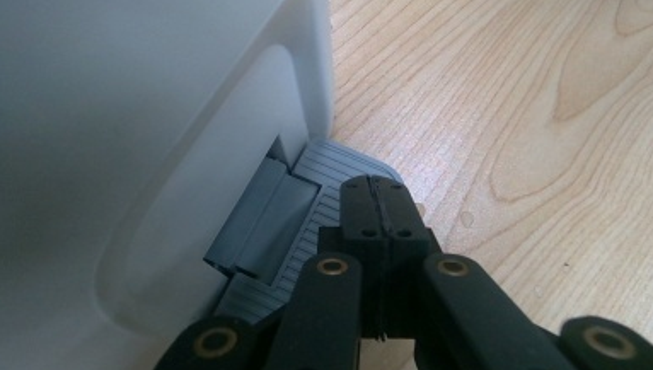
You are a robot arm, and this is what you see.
| greater camera distance (point (270, 212), point (411, 16)) | Point (411, 16) |
| distance camera to point (556, 164) | 13.0 cm |
| additional distance point (317, 186) beyond point (340, 323) | 6.7 cm |
| more distant of point (445, 89) / point (565, 171) | Point (445, 89) |
| estimated 3D distance, point (565, 171) to point (411, 16) | 9.7 cm |
| point (445, 89) to point (317, 186) straight line | 7.1 cm |
